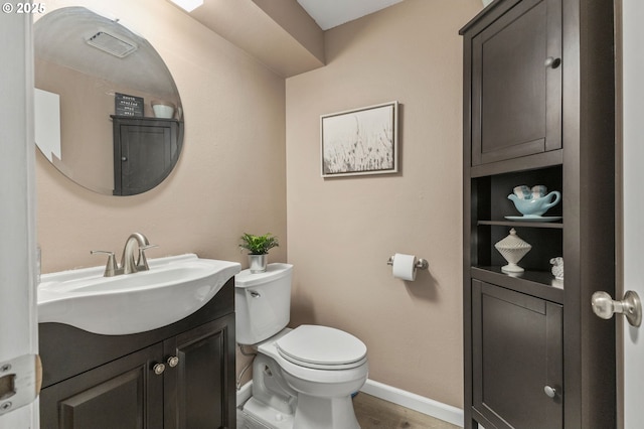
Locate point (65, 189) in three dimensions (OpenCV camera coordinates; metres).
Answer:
(-0.93, -0.09, 1.07)

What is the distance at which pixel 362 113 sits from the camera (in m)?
1.79

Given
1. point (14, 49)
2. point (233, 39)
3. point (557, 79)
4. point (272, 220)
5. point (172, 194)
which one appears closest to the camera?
point (14, 49)

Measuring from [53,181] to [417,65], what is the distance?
5.75 ft

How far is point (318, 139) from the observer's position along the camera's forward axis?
1975mm

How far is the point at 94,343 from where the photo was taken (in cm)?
84

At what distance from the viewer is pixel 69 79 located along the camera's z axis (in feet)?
3.59

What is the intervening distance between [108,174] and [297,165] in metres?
1.14

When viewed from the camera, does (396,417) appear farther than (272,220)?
No

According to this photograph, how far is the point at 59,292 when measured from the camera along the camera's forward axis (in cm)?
84

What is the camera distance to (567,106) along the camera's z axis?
35.7 inches

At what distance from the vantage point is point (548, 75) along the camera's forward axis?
3.18ft

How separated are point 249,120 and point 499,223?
145cm

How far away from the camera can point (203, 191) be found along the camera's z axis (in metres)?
1.54

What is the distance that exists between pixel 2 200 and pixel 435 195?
1617 millimetres

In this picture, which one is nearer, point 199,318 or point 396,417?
point 199,318

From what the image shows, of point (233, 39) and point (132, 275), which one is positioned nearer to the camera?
point (132, 275)

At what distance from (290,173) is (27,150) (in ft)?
5.80

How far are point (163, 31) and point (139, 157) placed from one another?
2.00ft

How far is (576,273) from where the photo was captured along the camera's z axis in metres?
0.89

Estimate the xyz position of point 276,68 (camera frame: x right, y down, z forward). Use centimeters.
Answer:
(-31, -98, 199)

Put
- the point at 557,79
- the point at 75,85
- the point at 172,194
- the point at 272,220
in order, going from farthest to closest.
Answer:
the point at 272,220
the point at 172,194
the point at 75,85
the point at 557,79

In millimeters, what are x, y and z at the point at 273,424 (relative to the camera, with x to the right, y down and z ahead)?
(-247, 1063, 1489)
